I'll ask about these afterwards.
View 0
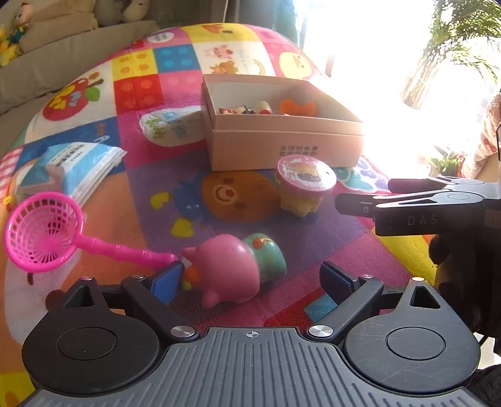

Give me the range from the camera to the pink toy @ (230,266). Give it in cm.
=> 13.7 centimetres
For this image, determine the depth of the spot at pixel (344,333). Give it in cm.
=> 6.3 centimetres
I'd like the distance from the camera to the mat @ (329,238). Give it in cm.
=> 20.9 centimetres
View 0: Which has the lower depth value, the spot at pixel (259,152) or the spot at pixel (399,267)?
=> The spot at pixel (399,267)
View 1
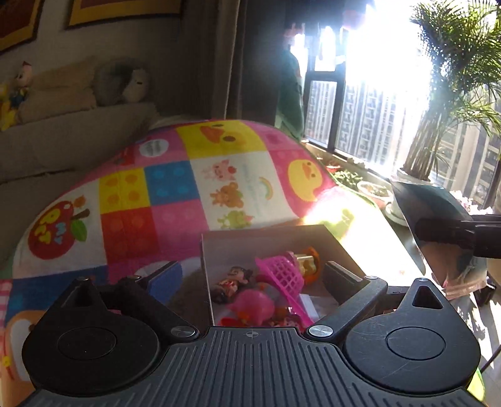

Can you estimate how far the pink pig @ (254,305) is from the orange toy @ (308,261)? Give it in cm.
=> 10.4 centimetres
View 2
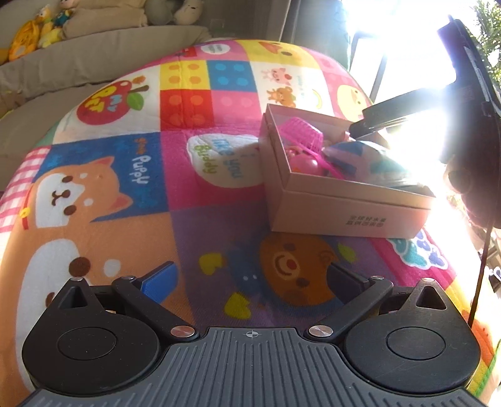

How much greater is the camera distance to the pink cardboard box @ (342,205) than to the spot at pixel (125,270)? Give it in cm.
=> 3.8 centimetres
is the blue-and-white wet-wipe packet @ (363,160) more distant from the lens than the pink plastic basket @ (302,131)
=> Nope
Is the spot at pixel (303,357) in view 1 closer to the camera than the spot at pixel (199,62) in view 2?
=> Yep
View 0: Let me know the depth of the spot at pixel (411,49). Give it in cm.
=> 126.4 centimetres
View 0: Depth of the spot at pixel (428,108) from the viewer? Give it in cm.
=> 130.0 centimetres
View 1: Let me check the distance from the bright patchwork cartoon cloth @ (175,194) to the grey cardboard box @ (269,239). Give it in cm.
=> 20.8 centimetres
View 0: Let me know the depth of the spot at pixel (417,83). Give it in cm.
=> 124.2 centimetres
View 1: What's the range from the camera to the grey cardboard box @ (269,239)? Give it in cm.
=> 35.3 centimetres
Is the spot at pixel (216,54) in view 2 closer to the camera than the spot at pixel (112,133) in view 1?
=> Yep
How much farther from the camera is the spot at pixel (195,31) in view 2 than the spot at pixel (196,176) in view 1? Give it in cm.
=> 39.0 centimetres
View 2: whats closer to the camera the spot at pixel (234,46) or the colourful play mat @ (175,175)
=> The colourful play mat @ (175,175)
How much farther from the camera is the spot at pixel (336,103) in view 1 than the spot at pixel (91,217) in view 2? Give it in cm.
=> 230.8 centimetres
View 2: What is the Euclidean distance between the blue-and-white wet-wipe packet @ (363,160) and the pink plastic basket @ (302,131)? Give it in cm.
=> 9.2 centimetres
